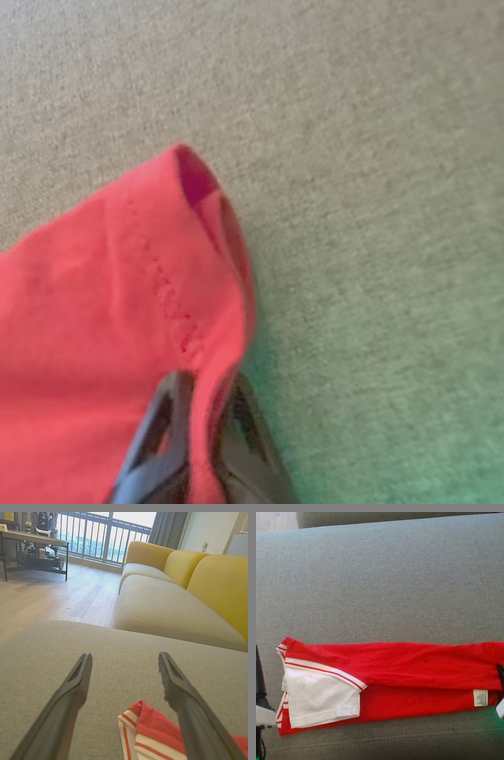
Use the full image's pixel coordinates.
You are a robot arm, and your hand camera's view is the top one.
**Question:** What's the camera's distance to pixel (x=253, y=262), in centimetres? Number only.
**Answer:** 11.1

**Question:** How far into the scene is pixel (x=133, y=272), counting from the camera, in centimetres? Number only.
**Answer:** 10.5

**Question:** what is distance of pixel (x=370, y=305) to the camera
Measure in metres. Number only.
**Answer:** 0.100

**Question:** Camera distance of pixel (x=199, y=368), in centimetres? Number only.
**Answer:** 9.5

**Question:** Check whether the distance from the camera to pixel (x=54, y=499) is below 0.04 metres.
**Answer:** no

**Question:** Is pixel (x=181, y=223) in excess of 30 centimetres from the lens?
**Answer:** no

